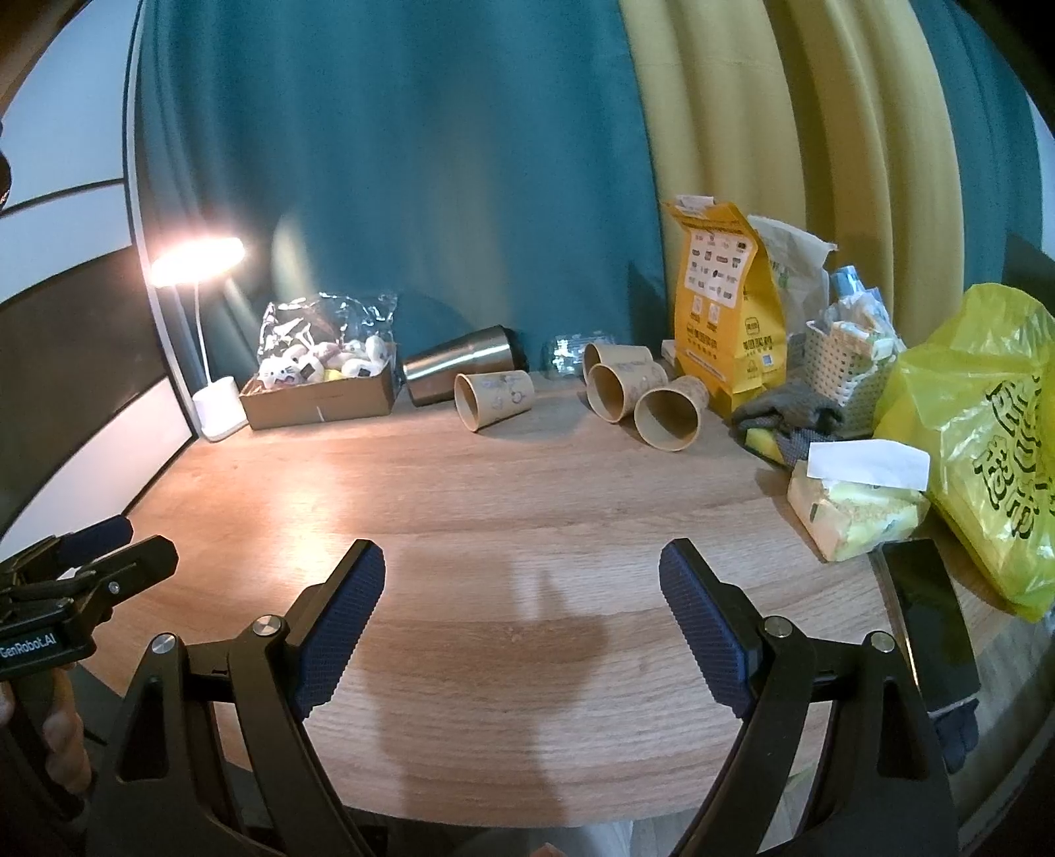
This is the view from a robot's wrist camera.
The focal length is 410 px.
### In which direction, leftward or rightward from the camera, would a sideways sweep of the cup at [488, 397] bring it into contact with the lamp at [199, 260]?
leftward

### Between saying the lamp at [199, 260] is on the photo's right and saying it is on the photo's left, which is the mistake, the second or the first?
the first

